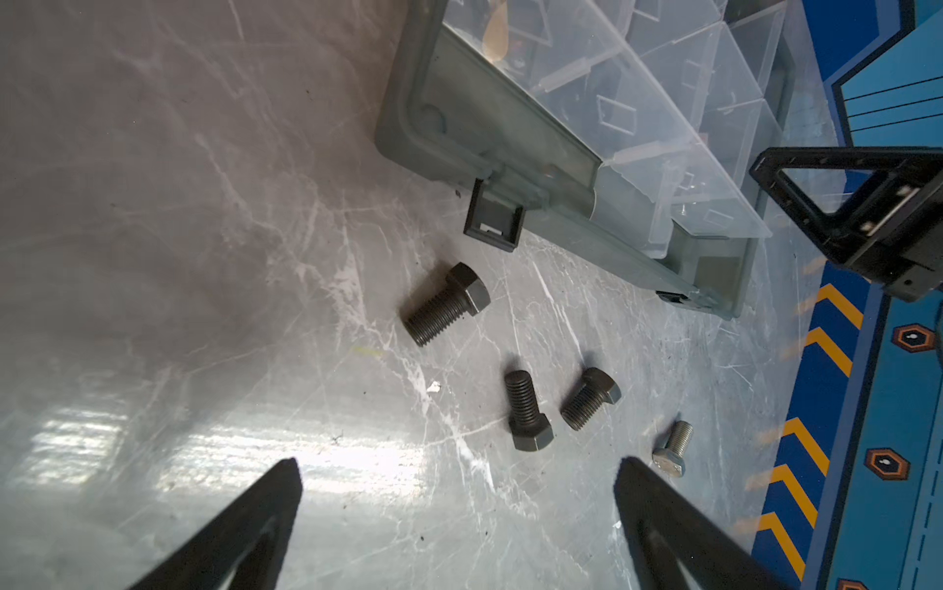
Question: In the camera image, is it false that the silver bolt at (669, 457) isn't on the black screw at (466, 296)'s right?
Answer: yes

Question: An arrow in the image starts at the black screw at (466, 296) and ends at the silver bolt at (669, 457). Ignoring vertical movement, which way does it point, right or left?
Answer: right

